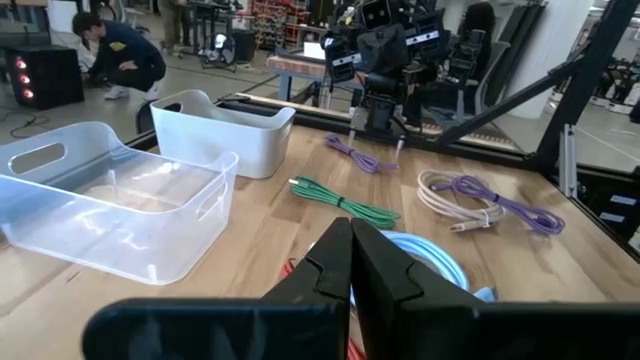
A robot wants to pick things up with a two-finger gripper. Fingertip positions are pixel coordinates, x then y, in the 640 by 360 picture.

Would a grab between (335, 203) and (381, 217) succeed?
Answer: No

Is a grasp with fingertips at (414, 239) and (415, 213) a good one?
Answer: No

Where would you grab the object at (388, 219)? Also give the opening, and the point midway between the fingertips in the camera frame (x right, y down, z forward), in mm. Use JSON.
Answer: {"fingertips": [[354, 222], [362, 199]], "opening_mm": 65, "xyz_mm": [49, 38, 442]}

